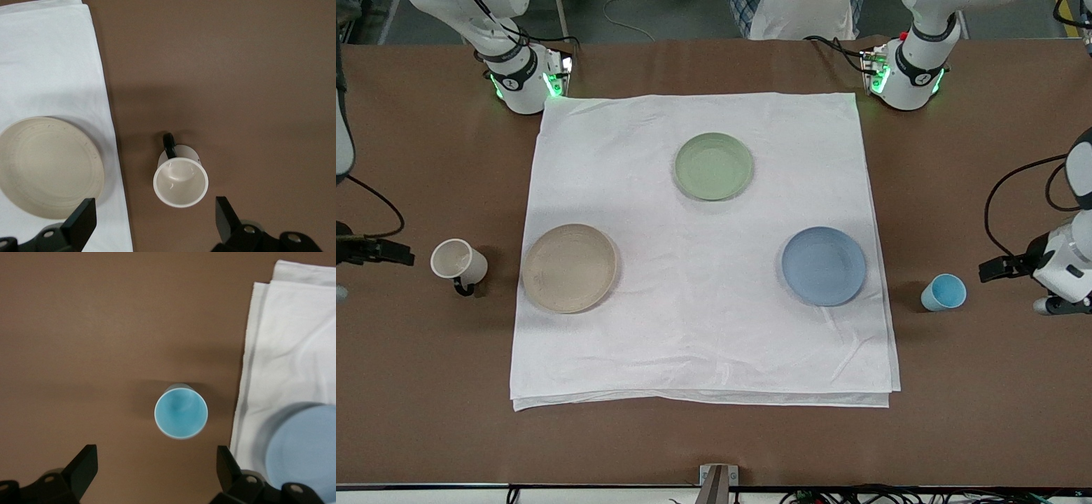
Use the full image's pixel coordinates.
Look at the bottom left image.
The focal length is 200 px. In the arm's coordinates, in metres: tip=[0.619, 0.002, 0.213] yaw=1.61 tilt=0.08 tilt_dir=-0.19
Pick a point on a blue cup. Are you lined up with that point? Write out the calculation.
Blue cup: pixel (181, 413)
Going straight down, the gripper lands at: (166, 396)
Offset right in the image ≈ 0.028 m
Offset up in the image ≈ -0.032 m
Image right, in the arm's axes = (cos(yaw), sin(yaw)) = (cos(1.61), sin(1.61)) = (-0.039, 0.999)
Image up, in the arm's axes = (-sin(yaw), cos(yaw)) = (-0.999, -0.039)
Move = offset right × image right + offset up × image up = 0.028 × (-0.039, 0.999) + (-0.032) × (-0.999, -0.039) = (0.031, 0.029) m
Goal = tip + move = (0.619, 0.002) + (0.031, 0.029) = (0.650, 0.031) m
Distance to move = √(0.031² + 0.029²) = 0.042 m
Lined up (within 0.02 m)? 0.042 ≥ 0.02, so no
